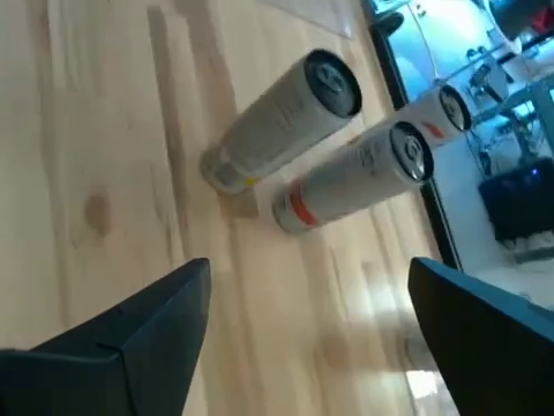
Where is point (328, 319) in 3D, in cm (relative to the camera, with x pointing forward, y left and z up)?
(39.7, -5.5, -11.8)

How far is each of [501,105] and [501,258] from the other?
1.313 meters

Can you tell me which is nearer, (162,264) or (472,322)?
(472,322)

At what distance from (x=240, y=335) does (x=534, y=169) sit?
305.1 centimetres

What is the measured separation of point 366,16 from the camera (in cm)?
67.3

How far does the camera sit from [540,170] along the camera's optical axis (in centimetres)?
265.4

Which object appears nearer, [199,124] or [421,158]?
[421,158]

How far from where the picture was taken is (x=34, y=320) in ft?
0.805

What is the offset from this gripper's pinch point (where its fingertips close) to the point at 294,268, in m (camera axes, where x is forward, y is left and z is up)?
(0.282, -0.007, -0.045)

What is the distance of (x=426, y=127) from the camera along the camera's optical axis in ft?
1.243

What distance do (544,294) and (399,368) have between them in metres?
3.350

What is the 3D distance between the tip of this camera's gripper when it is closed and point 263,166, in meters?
0.215

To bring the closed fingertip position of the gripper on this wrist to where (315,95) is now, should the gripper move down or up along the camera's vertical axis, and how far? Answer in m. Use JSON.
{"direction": "up", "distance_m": 0.093}

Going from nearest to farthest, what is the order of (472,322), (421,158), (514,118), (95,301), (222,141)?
1. (472,322)
2. (95,301)
3. (421,158)
4. (222,141)
5. (514,118)

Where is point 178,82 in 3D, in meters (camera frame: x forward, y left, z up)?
(0.376, 0.099, 0.126)

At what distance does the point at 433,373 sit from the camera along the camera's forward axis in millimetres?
469

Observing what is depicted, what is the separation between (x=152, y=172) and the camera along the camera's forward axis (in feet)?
1.080

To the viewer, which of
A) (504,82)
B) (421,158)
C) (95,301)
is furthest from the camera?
(504,82)

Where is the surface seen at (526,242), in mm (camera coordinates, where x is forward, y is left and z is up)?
(2794, -1892, -258)

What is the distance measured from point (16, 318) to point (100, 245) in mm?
70

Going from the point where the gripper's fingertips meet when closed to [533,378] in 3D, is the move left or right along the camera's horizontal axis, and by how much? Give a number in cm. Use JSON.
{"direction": "right", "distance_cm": 3.1}

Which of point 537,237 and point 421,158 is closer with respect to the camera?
point 421,158

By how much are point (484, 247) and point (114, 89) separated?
9.561ft

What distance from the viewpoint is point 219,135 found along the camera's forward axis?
0.387m

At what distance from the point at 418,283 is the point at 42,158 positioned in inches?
11.19

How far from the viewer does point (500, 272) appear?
8.938ft

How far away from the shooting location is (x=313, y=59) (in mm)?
257
